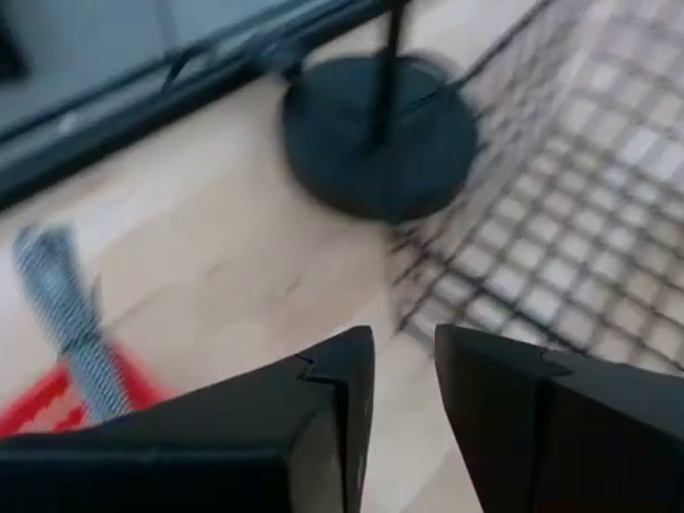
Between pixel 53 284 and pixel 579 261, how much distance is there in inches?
12.22

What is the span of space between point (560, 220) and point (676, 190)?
109 mm

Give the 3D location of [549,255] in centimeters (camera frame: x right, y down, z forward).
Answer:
(14.5, 0.0, 31.6)

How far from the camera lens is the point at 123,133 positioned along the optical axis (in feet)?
1.082

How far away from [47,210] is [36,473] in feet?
1.065

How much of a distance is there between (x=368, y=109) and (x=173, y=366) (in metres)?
0.218

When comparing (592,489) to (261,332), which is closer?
(592,489)

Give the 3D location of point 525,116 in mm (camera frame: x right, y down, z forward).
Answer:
(155, -119, 386)

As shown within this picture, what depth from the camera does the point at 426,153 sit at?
32.9 cm

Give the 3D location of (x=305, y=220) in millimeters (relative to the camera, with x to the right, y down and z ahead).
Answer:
(-25, -25, 320)

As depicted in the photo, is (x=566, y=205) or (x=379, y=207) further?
(x=566, y=205)

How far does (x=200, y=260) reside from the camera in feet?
0.980

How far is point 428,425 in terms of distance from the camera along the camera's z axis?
254mm

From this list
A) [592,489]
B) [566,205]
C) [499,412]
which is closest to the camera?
[592,489]

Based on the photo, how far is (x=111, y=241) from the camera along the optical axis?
30.1 centimetres

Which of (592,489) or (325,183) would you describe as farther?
(325,183)

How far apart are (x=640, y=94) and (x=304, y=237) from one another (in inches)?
13.44

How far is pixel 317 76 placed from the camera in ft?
1.155

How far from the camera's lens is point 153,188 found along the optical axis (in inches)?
12.76

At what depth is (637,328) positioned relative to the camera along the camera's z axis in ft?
0.953

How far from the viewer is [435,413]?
0.257 metres

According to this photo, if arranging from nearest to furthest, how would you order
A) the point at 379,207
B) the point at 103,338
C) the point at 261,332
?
the point at 103,338 < the point at 261,332 < the point at 379,207

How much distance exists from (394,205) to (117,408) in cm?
19.7
